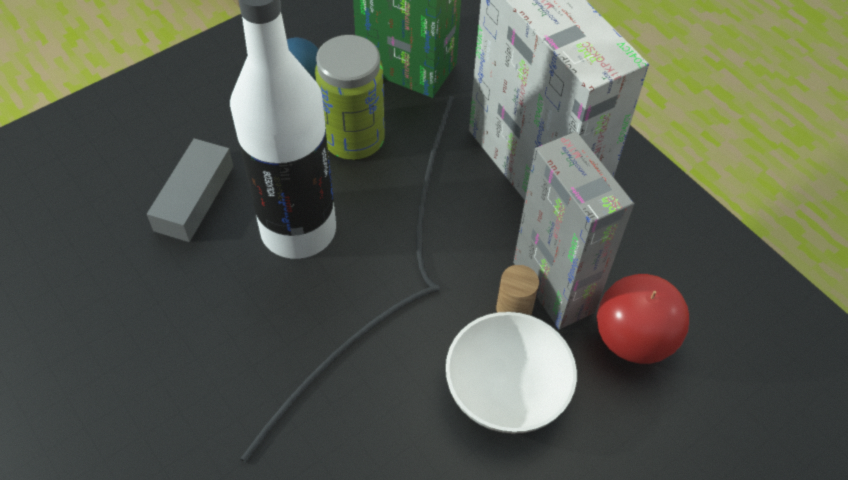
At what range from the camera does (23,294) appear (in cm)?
85.8

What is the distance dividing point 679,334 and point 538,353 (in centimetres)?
12.6

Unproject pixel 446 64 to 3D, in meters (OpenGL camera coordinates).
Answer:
(0.025, 0.195, -1.002)

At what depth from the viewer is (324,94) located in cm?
88.0

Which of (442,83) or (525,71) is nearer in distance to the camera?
(525,71)

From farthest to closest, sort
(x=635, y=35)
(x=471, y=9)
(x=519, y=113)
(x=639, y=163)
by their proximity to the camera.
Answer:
(x=635, y=35) > (x=471, y=9) > (x=639, y=163) > (x=519, y=113)

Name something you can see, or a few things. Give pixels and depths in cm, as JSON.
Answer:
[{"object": "box", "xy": [571, 227], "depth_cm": 73.6}]

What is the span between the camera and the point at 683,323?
785 millimetres

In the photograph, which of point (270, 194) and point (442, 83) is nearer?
point (270, 194)

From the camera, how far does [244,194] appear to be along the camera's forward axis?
92.8cm

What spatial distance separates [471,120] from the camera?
963 millimetres

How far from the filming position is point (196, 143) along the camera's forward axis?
3.039 ft

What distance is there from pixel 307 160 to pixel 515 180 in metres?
0.250

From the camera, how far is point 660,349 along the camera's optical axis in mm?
782

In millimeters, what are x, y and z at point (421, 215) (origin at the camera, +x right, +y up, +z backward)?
(-3, 25, -910)

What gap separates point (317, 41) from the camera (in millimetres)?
1052

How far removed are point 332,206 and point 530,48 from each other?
0.240 metres

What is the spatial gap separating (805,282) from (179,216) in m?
0.613
